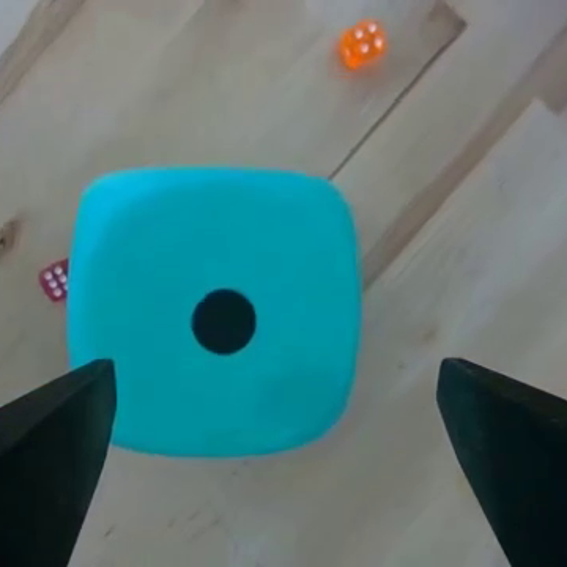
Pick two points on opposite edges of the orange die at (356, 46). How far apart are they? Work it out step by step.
Physical span ≈ 1.8 cm
Edges: (341, 54), (383, 33)
Span in the image = √((383 - 341)² + (54 - 33)²) = 47 px
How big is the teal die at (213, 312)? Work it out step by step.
Physical span ≈ 7.9 cm
Edges: (68, 312), (359, 312)
Span in the image = 359 - 68 = 291 px
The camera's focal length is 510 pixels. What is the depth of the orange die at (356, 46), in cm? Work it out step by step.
Depth = focal length · physical span / span in the image = 510 · 1.8 / 47 = 19.5 cm
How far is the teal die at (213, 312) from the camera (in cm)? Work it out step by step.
Depth = focal length · physical span / span in the image = 510 · 7.9 / 291 = 13.8 cm
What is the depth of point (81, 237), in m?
0.14
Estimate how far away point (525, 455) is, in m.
0.08
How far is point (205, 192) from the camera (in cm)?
13.4
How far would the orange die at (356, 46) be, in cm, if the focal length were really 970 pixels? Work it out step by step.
Depth = focal length · physical span / span in the image = 970 · 1.8 / 47 = 37.1 cm
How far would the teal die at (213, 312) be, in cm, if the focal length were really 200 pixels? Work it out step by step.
Depth = focal length · physical span / span in the image = 200 · 7.9 / 291 = 5.4 cm
